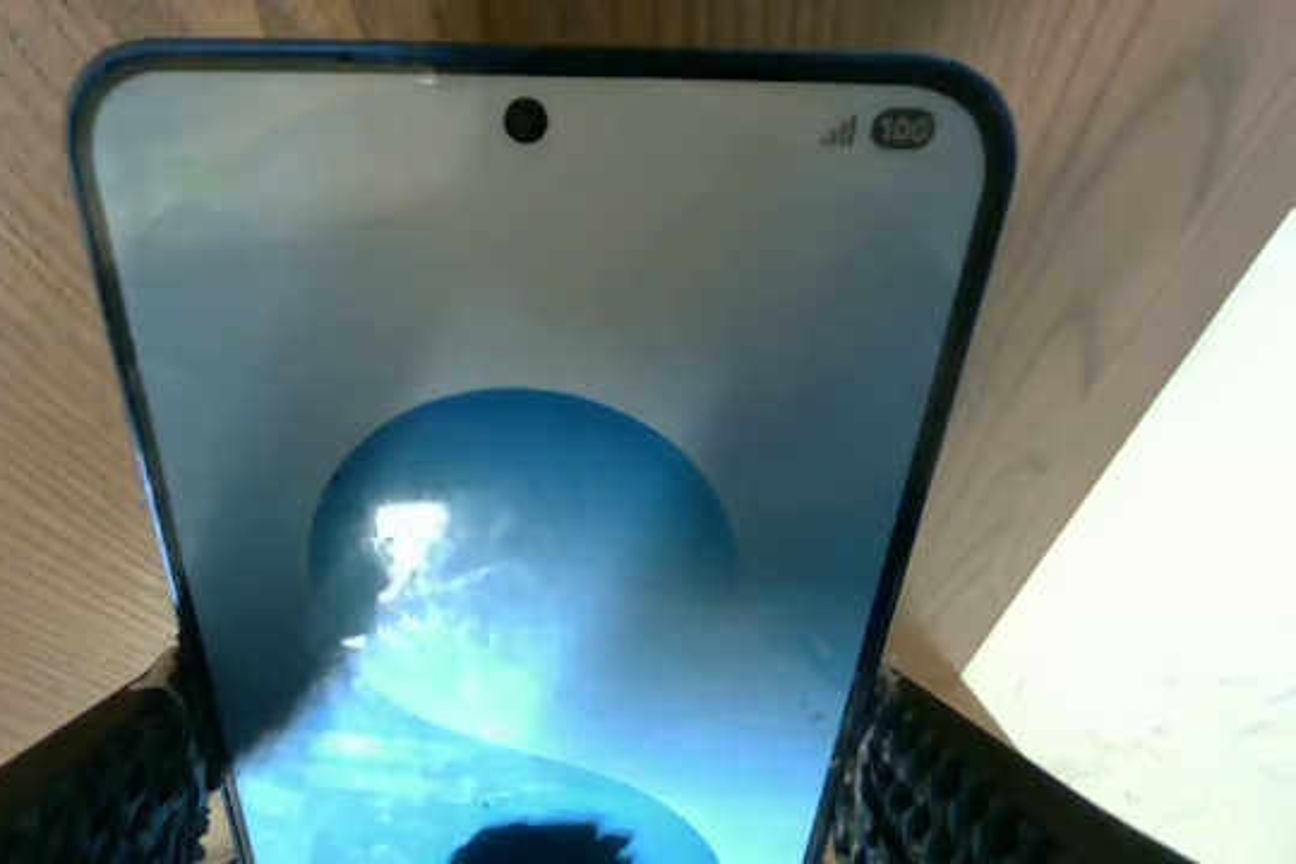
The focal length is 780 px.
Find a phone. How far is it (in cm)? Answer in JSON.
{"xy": [541, 296], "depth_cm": 6.6}
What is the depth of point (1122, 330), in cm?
33.6
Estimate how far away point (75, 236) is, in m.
0.136
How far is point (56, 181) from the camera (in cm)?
12.8
